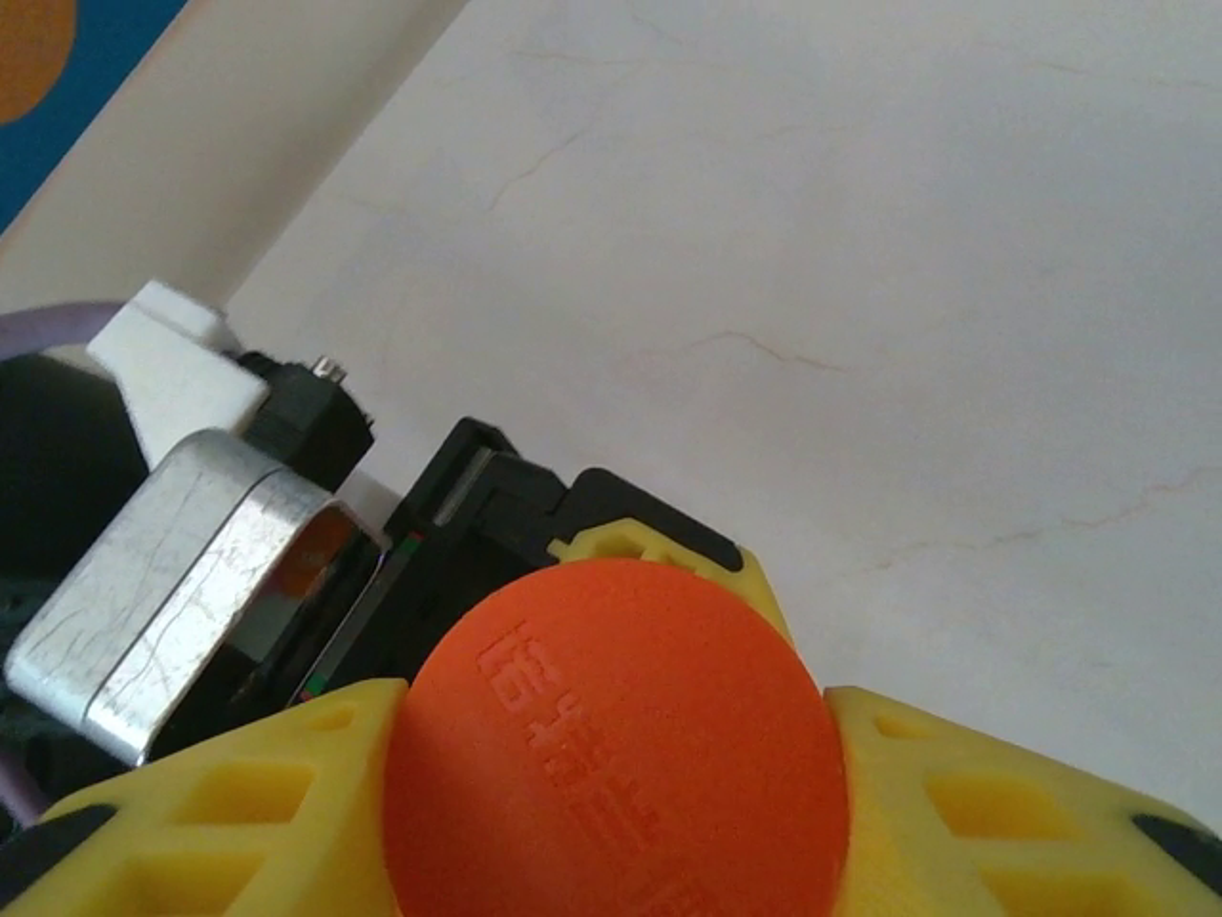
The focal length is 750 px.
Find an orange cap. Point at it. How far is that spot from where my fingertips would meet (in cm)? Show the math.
Where the fingertips would meet: at (618, 726), depth ≈ 9.4 cm
Orange cap: at (617, 746), depth ≈ 7.5 cm
Ahead = object depth - fingertip depth = 7.5 - 9.4 = -1.9 cm
Right of the fingertips ≈ 0.0 cm
Down from the fingertips ≈ -0.5 cm
Straight-line distance = √(ahead² + right² + down²) = √((-1.9)² + 0.0² + (-0.5)²) = 2.0 cm
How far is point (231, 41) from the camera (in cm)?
59.9
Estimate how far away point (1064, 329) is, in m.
0.36
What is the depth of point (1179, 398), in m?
0.34
